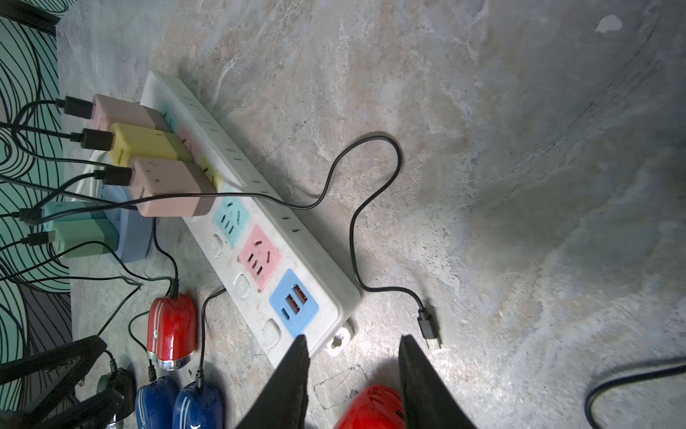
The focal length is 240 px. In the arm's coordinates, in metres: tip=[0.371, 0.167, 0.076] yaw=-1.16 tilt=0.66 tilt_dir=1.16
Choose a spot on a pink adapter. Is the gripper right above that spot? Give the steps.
Pink adapter: at (160, 176)
Going straight down, the gripper lands at: (402, 294)
Offset right in the picture: about -0.159 m
Offset up in the picture: about 0.075 m
Picture right, in the arm's axes = (cos(yaw), sin(yaw)) = (cos(-1.16), sin(-1.16)) = (0.399, -0.917)
Picture up, in the arm's axes = (-sin(yaw), cos(yaw)) = (0.917, 0.399)
Move = offset right * picture right + offset up * picture up = -0.159 * (0.399, -0.917) + 0.075 * (0.917, 0.399) = (0.005, 0.176) m
Target = tip + move = (0.371, 0.167) + (0.005, 0.176) = (0.376, 0.343) m
Distance to move = sqrt(0.005^2 + 0.176^2) = 0.176 m
Lined up (within 0.02 m)? 0.176 >= 0.02, so no
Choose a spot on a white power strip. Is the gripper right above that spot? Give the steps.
White power strip: at (294, 295)
Going straight down, the gripper lands at: (402, 294)
Offset right in the picture: about -0.067 m
Offset up in the picture: about -0.003 m
Picture right, in the arm's axes = (cos(yaw), sin(yaw)) = (cos(-1.16), sin(-1.16)) = (0.399, -0.917)
Picture up, in the arm's axes = (-sin(yaw), cos(yaw)) = (0.917, 0.399)
Move = offset right * picture right + offset up * picture up = -0.067 * (0.399, -0.917) + (-0.003) * (0.917, 0.399) = (-0.029, 0.060) m
Target = tip + move = (0.371, 0.167) + (-0.029, 0.060) = (0.342, 0.227) m
Distance to move = sqrt((-0.029)^2 + 0.060^2) = 0.067 m
Lined up (within 0.02 m)? 0.067 >= 0.02, so no
